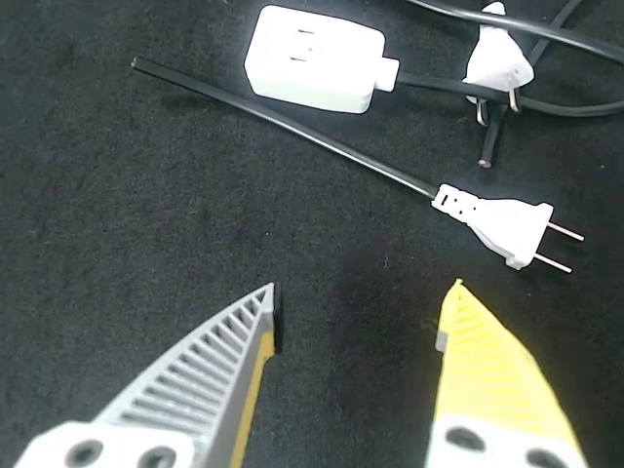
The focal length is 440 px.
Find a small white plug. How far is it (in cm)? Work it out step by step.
Pixel: (510, 226)
Edge pixels: (501, 254), (511, 199)
Apparent size = sqrt((511 - 501)**2 + (254 - 199)**2) = 56 px
True size ~ 2.0 cm
Distance from the camera = focal length * true size / apparent size = 440 * 2.0 / 56 = 15.7 cm
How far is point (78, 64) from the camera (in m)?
0.193
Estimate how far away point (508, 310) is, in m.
0.163
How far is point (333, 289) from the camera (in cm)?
16.8
